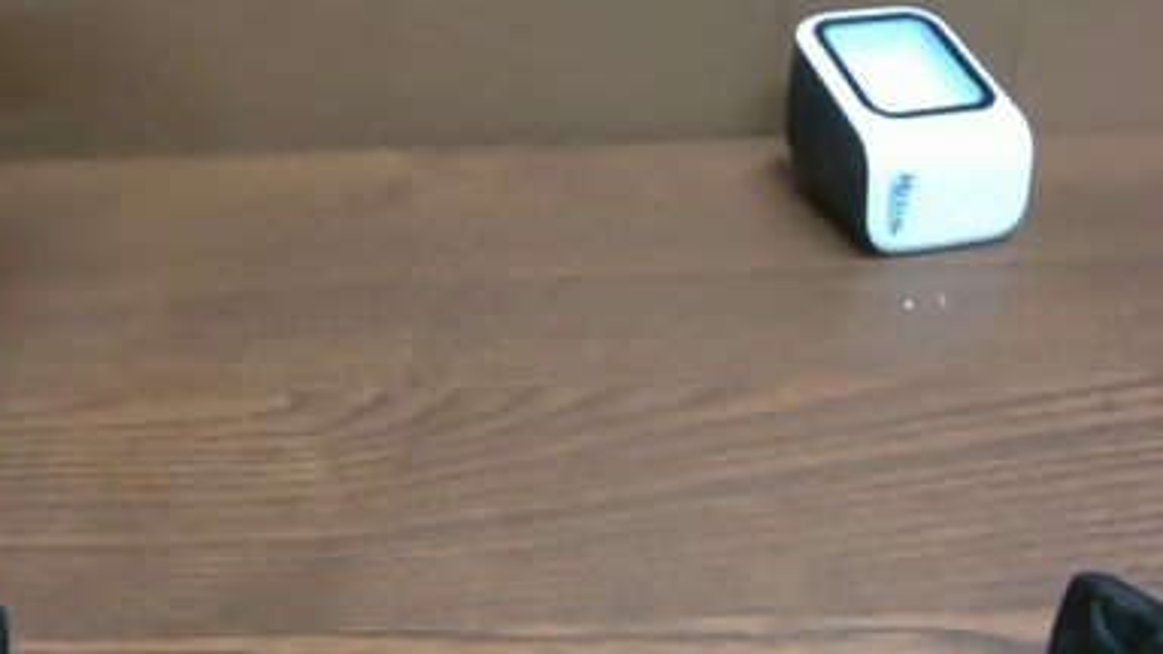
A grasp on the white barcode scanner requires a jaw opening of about 0.12 m.
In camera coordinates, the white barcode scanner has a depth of 0.48 m.
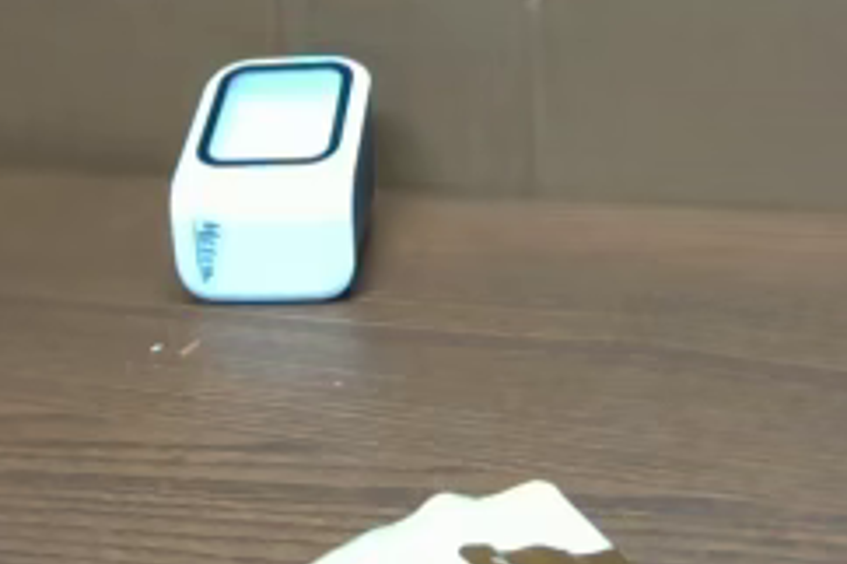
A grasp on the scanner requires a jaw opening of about 0.10 m.
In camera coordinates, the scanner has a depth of 0.55 m.
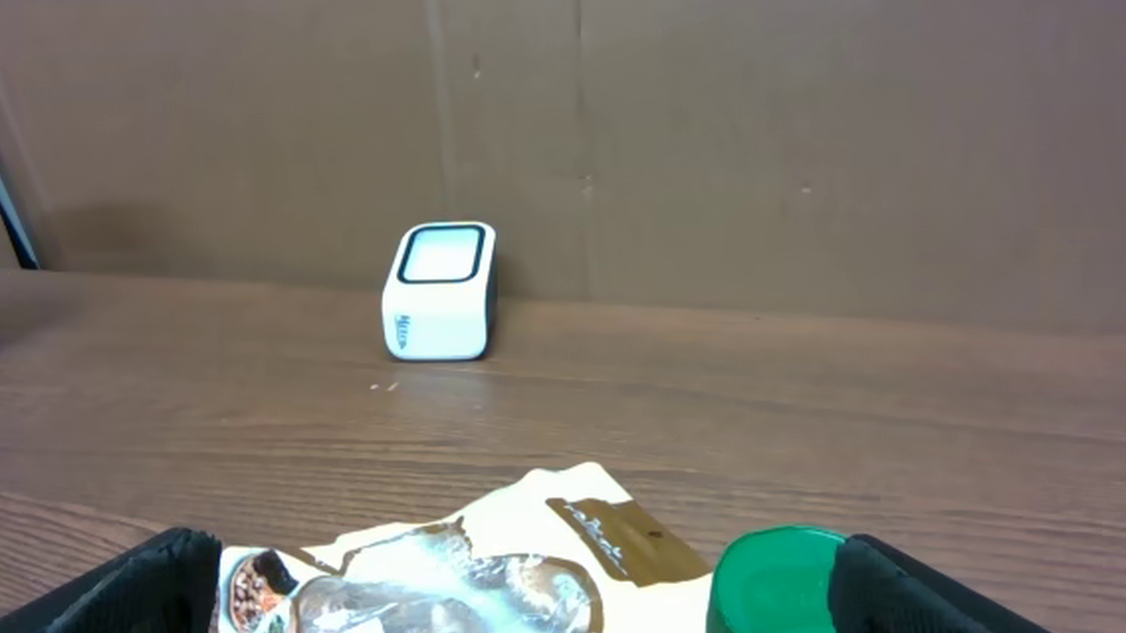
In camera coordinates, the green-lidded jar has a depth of 0.20 m.
